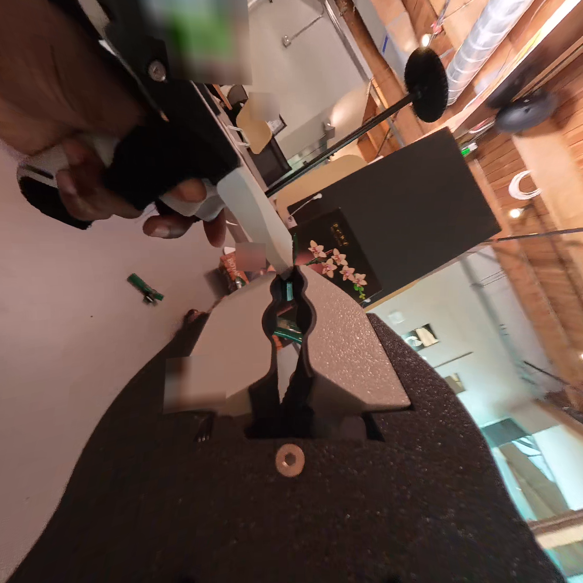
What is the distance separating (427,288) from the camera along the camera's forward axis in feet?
15.13

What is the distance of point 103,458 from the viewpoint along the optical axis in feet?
0.17

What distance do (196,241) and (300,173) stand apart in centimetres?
145.1

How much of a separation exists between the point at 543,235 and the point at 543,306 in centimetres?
184.0

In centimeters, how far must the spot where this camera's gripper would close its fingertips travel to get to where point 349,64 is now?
584.3

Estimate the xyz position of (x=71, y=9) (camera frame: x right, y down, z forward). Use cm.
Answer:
(-8.2, -10.5, 9.1)

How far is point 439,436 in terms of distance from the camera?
0.187 ft

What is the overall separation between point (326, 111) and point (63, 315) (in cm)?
560.0

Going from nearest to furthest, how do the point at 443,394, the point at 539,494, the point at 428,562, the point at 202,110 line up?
the point at 428,562 → the point at 443,394 → the point at 202,110 → the point at 539,494

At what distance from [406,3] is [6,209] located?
17.350 ft

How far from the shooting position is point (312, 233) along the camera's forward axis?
0.47 metres

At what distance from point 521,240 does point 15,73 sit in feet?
16.44

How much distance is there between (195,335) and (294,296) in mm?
56

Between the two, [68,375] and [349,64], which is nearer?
[68,375]

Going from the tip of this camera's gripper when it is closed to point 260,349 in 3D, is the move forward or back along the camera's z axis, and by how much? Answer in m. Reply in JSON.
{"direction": "back", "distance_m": 0.064}

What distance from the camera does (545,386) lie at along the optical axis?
14.563 ft

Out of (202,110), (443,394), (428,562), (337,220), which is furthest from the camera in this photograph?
(337,220)

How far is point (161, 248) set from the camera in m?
0.34

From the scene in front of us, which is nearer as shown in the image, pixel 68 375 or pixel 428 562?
pixel 428 562

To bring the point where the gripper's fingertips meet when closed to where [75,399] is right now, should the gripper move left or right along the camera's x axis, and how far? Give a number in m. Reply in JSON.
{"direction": "left", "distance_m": 0.144}

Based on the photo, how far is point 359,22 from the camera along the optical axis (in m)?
4.07

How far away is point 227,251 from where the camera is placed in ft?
1.77

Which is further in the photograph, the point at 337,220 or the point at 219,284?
the point at 337,220

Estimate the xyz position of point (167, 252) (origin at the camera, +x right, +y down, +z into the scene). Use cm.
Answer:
(-17.4, -5.5, 34.3)

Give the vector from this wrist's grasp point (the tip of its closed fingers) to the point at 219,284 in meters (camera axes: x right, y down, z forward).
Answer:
(-0.129, -0.003, 0.302)

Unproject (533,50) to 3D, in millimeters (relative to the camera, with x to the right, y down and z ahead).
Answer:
(1332, -1327, 1345)

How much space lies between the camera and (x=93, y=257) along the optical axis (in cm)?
23.1
